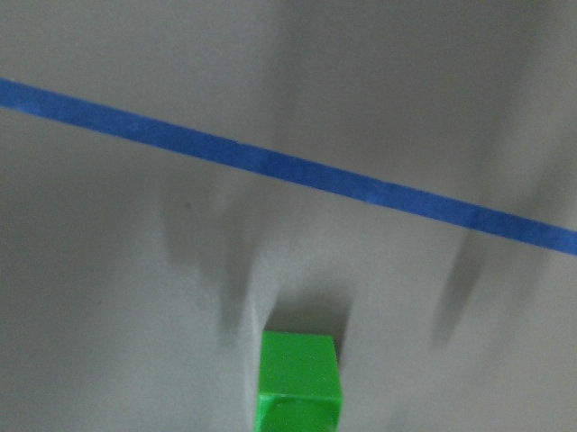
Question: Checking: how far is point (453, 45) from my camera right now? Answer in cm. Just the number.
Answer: 15.3

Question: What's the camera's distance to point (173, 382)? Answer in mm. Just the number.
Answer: 195

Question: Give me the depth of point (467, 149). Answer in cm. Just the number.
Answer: 16.6

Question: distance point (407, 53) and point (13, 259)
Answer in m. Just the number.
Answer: 0.179

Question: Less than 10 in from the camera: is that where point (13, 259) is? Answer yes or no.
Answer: Yes.

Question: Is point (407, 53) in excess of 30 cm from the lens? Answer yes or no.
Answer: No.

